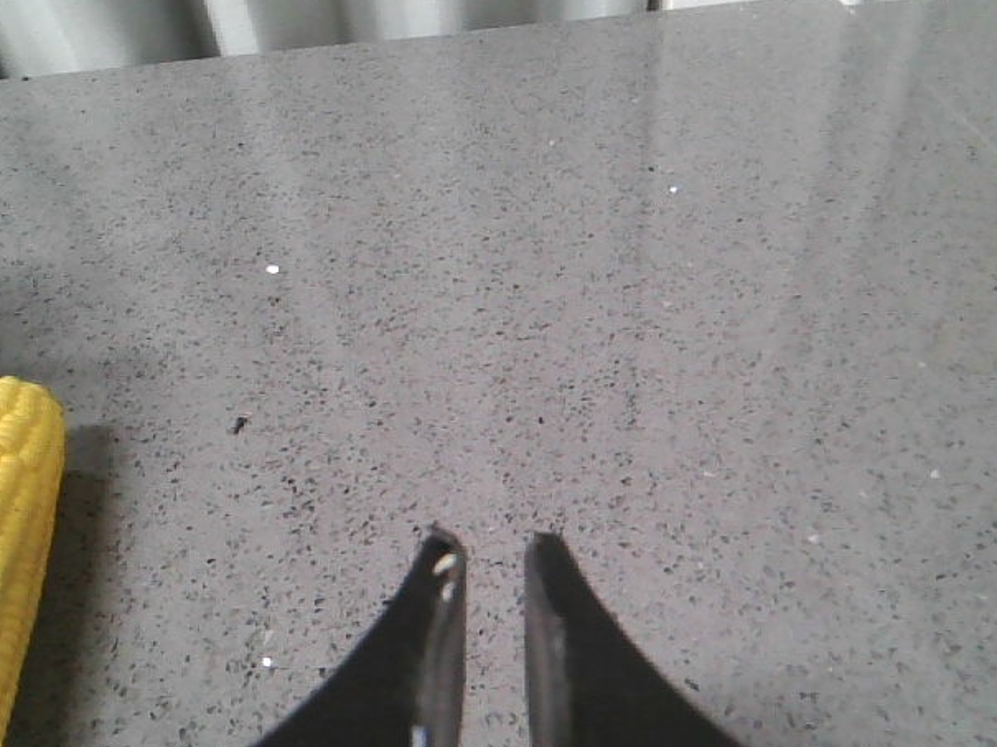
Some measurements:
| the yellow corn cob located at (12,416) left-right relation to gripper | Left |
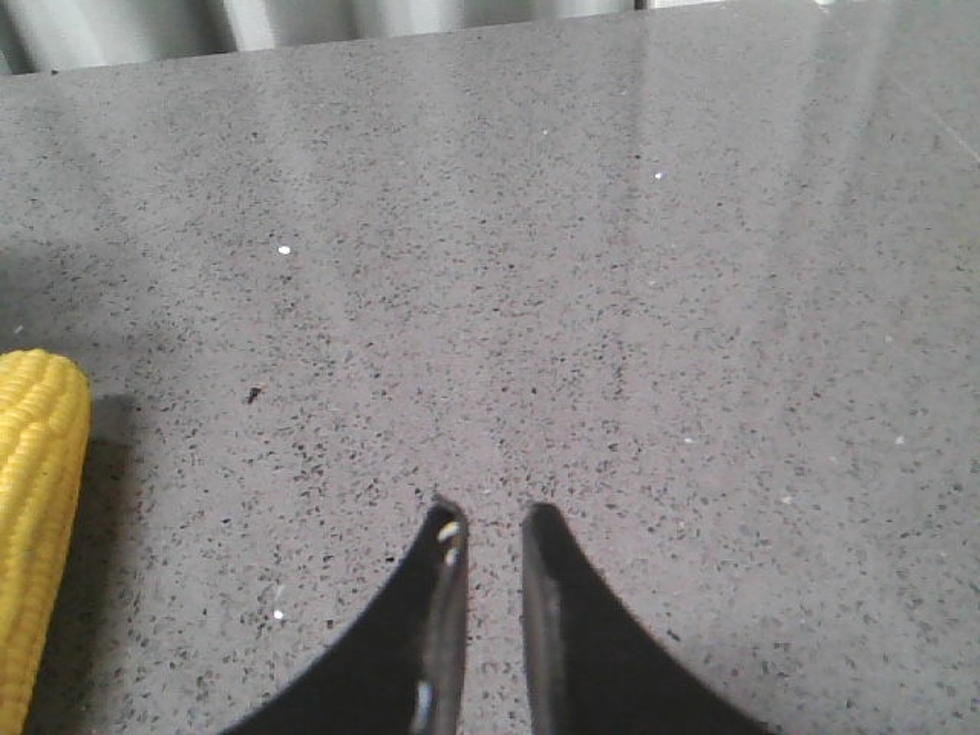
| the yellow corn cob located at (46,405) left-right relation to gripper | Left |
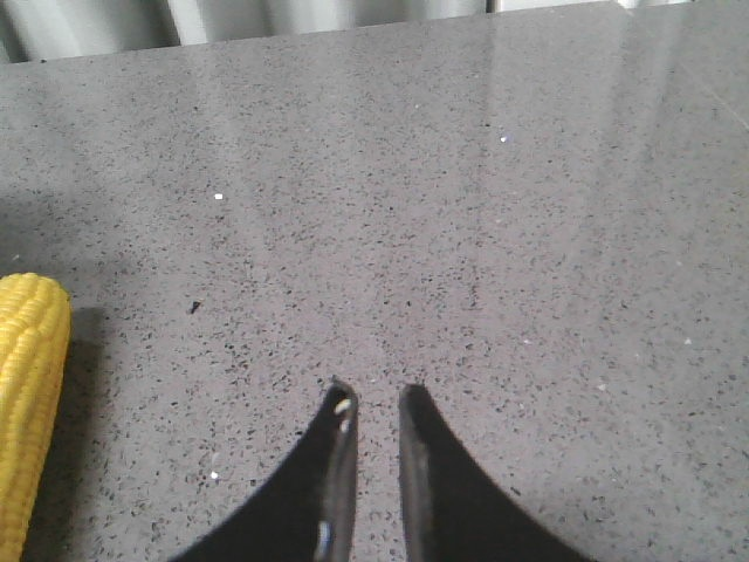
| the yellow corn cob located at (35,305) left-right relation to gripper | Left |
